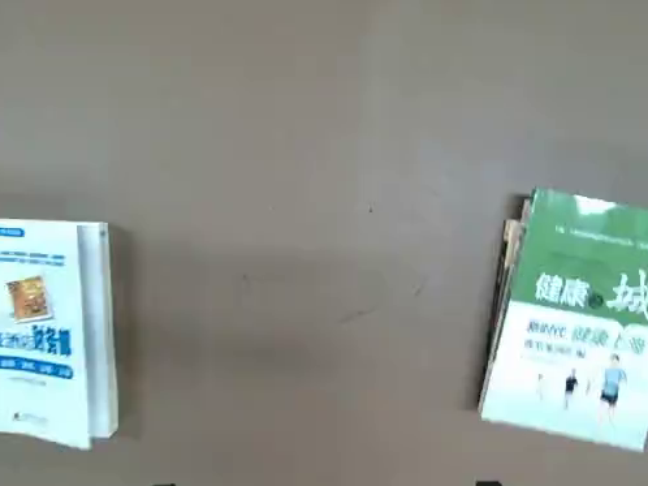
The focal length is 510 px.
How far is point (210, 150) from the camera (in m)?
0.529
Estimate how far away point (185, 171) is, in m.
0.534
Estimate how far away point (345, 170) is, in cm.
52.7
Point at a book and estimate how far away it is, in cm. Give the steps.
Position in the image: (605, 272)
Endpoints: (556, 433), (623, 205)
Apparent size = sqrt((623 - 556)^2 + (433 - 205)^2) = 238 px
Real size: about 24.2 cm
Distance from the camera = focal length * real size / apparent size = 510 * 24.2 / 238 = 51.9 cm
